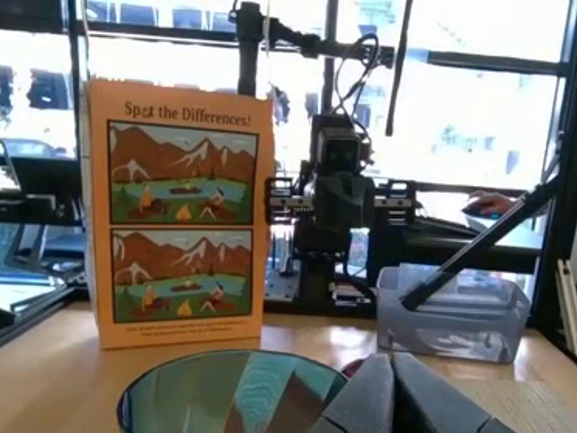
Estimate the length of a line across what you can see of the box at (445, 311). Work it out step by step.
Actual span ≈ 19.1 cm
Opposite edges: (378, 304), (526, 320)
Span in pixels = sqrt((526 - 378)^2 + (320 - 304)^2) = 149 px
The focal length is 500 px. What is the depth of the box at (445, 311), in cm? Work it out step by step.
Distance = focal length * actual span / span in pixels = 500 * 19.1 / 149 = 64.1 cm
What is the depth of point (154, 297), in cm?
60.5
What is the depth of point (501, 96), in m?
3.565
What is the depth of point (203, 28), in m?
3.300
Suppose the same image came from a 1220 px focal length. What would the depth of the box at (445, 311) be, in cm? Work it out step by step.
Distance = focal length * actual span / span in pixels = 1220 * 19.1 / 149 = 156.4 cm
